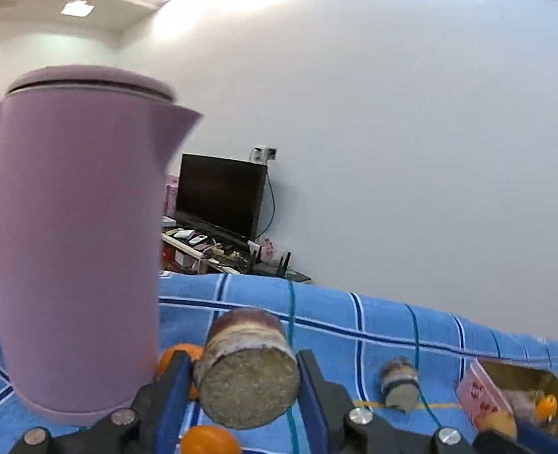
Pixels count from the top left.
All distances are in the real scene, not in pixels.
Euclidean distance the spot at (359, 292) to the spot at (404, 221) ... 0.4 m
camera depth of the spot at (359, 292) ... 1.5 m
the spot at (361, 85) distance from viewpoint ... 1.5 m
relative depth the spot at (181, 218) wrt the spot at (404, 221) ... 0.8 m
